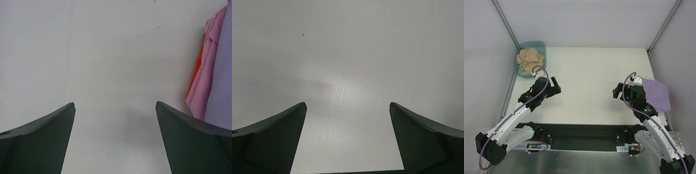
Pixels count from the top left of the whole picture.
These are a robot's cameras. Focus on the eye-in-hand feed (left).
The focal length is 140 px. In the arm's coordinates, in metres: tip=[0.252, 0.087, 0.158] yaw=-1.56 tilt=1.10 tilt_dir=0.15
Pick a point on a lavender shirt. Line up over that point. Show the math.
Lavender shirt: pixel (223, 83)
Where the gripper would land: (135, 111)
Offset right in the picture ≈ 0.122 m
Offset up in the picture ≈ 0.028 m
Picture right, in the arm's axes = (cos(yaw), sin(yaw)) = (cos(-1.56), sin(-1.56)) = (0.011, -1.000)
Picture up, in the arm's axes = (-sin(yaw), cos(yaw)) = (1.000, 0.011)
Move = offset right × picture right + offset up × picture up = 0.122 × (0.011, -1.000) + 0.028 × (1.000, 0.011) = (0.029, -0.122) m
New position = tip + move = (0.252, 0.087) + (0.029, -0.122) = (0.281, -0.035) m
Distance to move = √(0.029² + (-0.122)²) = 0.125 m
Lined up before moving (within 0.02 m)? 0.125 ≥ 0.02, so no
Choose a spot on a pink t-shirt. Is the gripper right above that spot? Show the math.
Pink t-shirt: pixel (208, 69)
Where the gripper would land: (135, 111)
Offset right in the picture ≈ 0.116 m
Offset up in the picture ≈ 0.054 m
Picture right, in the arm's axes = (cos(yaw), sin(yaw)) = (cos(-1.56), sin(-1.56)) = (0.011, -1.000)
Picture up, in the arm's axes = (-sin(yaw), cos(yaw)) = (1.000, 0.011)
Move = offset right × picture right + offset up × picture up = 0.116 × (0.011, -1.000) + 0.054 × (1.000, 0.011) = (0.055, -0.115) m
New position = tip + move = (0.252, 0.087) + (0.055, -0.115) = (0.307, -0.028) m
Distance to move = √(0.055² + (-0.115)²) = 0.127 m
Lined up (within 0.02 m)? 0.127 ≥ 0.02, so no
